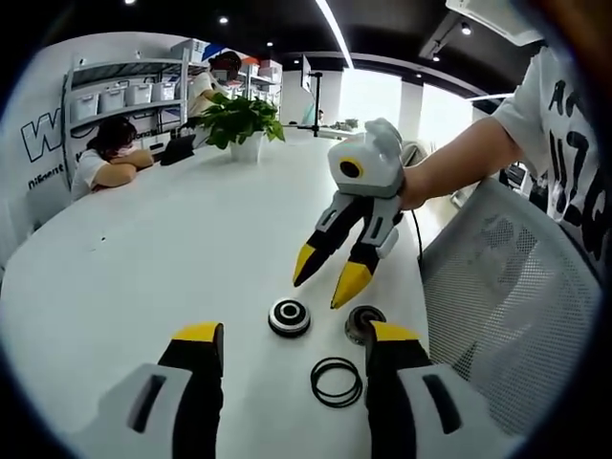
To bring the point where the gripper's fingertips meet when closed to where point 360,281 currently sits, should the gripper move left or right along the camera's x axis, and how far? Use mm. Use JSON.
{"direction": "right", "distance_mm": 49}

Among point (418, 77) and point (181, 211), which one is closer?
point (181, 211)

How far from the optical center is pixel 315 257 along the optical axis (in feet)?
0.737

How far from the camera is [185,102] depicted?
1684 mm

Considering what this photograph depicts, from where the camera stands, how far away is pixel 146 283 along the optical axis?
218mm

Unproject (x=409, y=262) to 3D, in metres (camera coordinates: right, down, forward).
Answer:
(0.172, 0.047, 0.296)

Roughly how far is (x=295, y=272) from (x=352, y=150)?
0.466 feet

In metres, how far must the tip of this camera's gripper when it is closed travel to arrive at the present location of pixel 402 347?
0.058

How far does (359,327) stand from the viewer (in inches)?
7.09

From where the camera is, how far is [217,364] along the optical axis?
2.91 inches

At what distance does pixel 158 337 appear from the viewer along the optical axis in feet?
0.521

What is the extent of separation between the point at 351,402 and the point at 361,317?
0.287ft

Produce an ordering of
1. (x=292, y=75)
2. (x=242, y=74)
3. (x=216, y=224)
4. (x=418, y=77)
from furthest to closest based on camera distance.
1. (x=292, y=75)
2. (x=418, y=77)
3. (x=242, y=74)
4. (x=216, y=224)

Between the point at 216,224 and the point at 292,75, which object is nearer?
the point at 216,224

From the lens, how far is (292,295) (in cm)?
23.4

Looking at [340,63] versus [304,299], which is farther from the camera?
[340,63]

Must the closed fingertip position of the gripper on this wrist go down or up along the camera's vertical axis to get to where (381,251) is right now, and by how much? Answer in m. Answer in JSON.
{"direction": "up", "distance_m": 0.041}

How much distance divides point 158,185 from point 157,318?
1.831 feet

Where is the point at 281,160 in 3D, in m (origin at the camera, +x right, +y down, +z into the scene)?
(-0.094, -0.308, 0.809)

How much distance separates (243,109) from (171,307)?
718mm

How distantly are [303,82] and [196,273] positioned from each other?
1.983 meters

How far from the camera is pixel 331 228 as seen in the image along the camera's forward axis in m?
0.232

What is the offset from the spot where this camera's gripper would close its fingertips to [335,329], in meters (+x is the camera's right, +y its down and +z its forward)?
(0.029, 0.043, 0.080)

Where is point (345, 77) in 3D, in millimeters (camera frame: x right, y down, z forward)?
(1073, -4003, 4012)

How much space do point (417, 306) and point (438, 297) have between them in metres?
0.051

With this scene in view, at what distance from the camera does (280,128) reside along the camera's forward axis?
2.383 ft

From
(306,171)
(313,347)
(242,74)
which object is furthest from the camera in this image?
(242,74)
